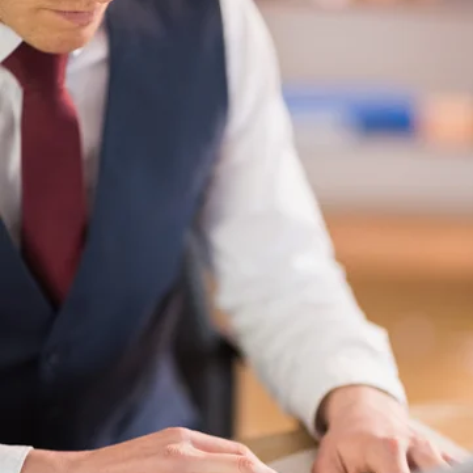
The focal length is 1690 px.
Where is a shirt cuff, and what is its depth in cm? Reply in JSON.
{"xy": [347, 379], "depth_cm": 125.0}
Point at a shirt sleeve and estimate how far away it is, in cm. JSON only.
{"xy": [282, 239], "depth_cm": 140.8}
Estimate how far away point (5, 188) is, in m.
1.317
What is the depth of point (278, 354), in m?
1.348
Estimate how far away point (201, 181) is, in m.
1.413
